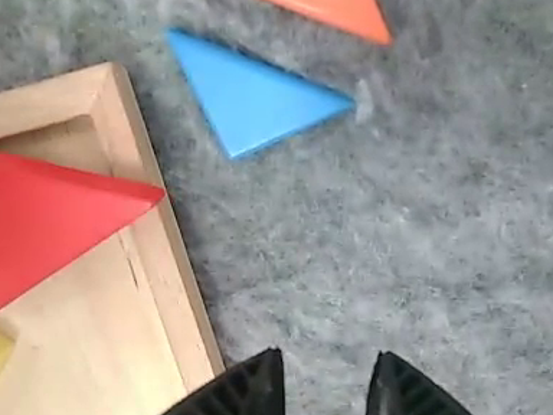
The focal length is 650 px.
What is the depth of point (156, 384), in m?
0.19
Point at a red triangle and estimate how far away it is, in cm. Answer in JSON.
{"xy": [0, 219], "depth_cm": 16.1}
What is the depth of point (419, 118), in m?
0.16
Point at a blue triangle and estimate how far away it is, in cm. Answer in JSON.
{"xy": [254, 103], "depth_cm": 15.7}
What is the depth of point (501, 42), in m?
0.16
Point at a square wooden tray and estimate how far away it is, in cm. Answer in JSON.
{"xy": [113, 335], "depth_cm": 18.9}
